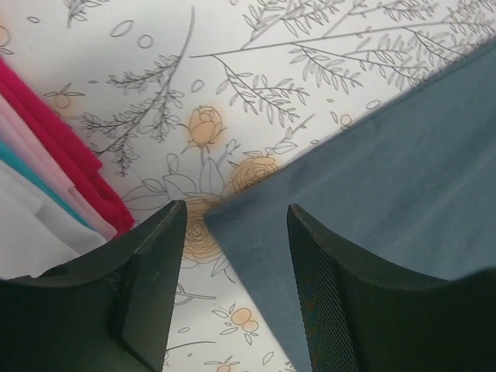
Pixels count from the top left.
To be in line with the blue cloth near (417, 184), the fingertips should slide ten centimetres right.
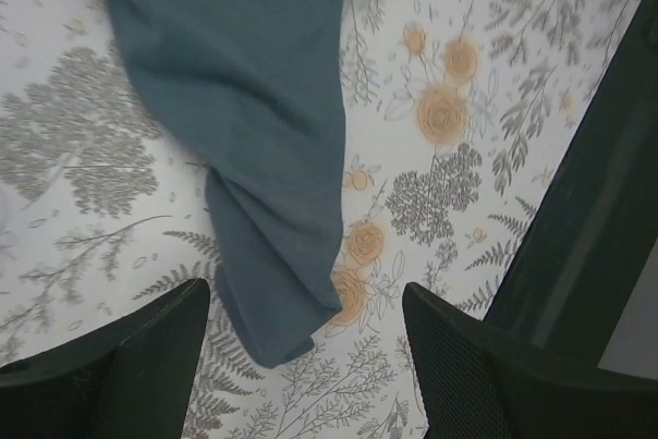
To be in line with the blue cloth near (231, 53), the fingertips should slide four centimetres left.
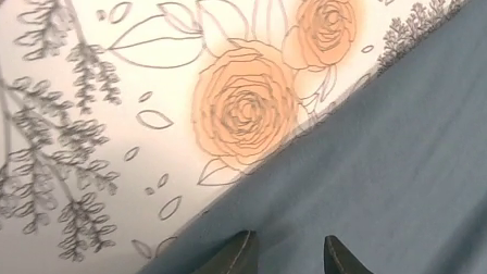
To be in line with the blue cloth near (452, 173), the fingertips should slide nine centimetres right.
